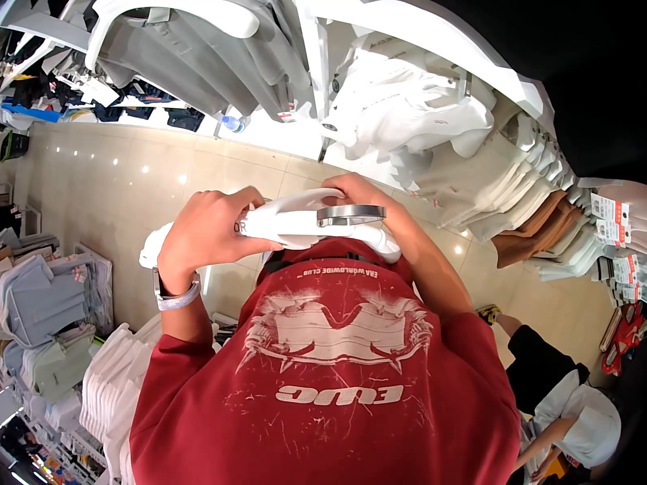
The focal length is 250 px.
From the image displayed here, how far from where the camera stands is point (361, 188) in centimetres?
39.7

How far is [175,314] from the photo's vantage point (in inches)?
10.92

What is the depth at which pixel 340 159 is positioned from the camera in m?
1.242

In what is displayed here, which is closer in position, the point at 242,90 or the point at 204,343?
the point at 204,343

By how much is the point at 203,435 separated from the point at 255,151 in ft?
4.717

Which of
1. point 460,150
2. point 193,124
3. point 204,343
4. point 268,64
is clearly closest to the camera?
point 204,343

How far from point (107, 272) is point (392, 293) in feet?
7.102

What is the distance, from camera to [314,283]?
32.8 centimetres

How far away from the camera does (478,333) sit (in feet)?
0.958

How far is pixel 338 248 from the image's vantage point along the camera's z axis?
1.387 feet

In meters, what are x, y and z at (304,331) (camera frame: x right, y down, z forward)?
(-0.019, 0.099, 0.262)

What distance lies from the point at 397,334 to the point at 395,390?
0.081 metres

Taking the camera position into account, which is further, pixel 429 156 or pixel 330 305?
pixel 429 156

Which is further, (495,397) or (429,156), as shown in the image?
(429,156)

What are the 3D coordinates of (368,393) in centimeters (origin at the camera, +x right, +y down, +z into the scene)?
(4.4, 13.5, 19.1)

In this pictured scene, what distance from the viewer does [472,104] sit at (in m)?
0.473

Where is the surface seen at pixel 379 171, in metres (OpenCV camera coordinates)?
(0.302, -0.370, 1.248)

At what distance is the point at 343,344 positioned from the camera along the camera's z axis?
0.241m

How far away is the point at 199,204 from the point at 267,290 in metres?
0.152

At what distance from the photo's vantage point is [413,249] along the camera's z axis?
0.382 m

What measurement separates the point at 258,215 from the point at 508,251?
0.849 m

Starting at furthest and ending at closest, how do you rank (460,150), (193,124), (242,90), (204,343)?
(193,124) → (460,150) → (242,90) → (204,343)

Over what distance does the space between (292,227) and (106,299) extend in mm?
2188
